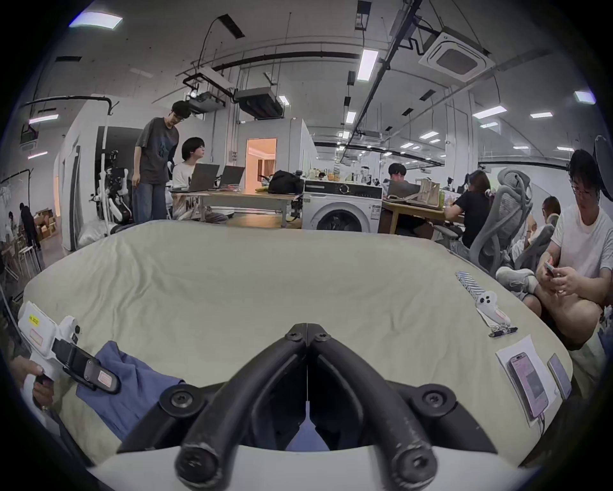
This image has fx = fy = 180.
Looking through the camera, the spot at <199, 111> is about 4.178 m away.
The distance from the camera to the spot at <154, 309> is 0.287 m.
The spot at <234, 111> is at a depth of 4.800 m.
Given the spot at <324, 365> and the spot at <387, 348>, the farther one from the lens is the spot at <387, 348>.
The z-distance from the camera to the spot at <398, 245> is 0.840 m.
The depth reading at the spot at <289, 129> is 5.351 m.
